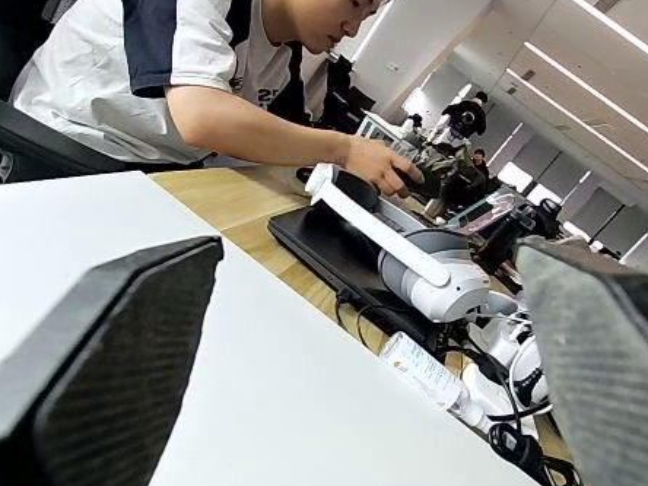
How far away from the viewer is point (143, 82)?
2.365 feet

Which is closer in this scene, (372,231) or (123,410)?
(123,410)

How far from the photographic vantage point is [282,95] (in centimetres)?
102.4

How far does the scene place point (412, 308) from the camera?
0.543 m

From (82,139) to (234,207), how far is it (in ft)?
1.341

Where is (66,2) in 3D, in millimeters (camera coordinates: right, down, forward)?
(-553, -522, 1017)

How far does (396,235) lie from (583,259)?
48.3 centimetres

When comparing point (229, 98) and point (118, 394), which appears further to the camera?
point (229, 98)

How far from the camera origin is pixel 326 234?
0.598 meters

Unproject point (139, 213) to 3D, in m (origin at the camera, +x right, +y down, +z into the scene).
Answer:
(-0.158, -0.025, 0.402)

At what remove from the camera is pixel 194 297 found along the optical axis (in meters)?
0.089

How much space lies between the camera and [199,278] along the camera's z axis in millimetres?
91

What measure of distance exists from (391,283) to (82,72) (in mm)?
647

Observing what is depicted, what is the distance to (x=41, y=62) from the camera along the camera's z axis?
0.834m

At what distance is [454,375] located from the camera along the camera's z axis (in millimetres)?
455

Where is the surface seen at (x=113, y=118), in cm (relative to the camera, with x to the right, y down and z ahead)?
(-35.5, -21.1, 79.5)

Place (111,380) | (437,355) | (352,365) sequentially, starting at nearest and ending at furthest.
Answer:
(111,380) → (352,365) → (437,355)

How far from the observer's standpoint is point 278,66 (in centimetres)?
95.2

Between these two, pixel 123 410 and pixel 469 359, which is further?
pixel 469 359

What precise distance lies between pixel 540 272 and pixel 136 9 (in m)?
0.843

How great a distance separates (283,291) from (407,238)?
0.639 feet

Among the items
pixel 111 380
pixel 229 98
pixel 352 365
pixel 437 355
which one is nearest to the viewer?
pixel 111 380

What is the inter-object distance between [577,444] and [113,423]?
72 mm
